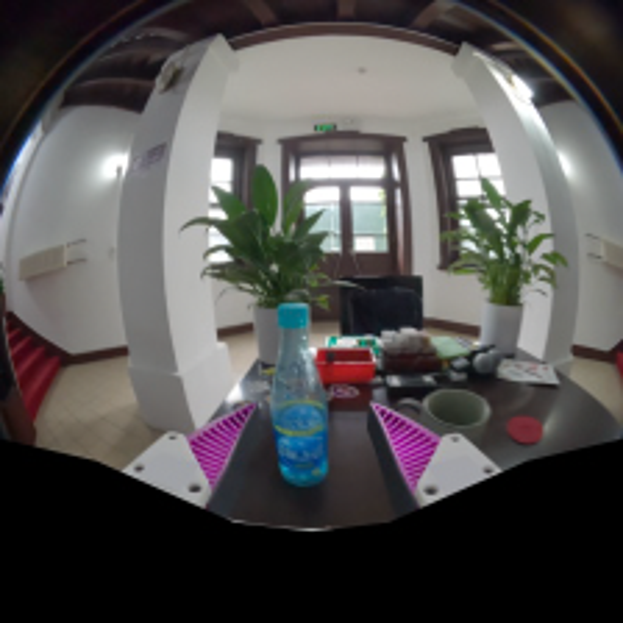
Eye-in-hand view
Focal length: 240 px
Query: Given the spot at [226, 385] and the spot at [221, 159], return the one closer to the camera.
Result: The spot at [226, 385].
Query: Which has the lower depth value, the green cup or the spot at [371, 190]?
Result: The green cup.
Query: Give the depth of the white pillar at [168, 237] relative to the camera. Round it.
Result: 103 cm.
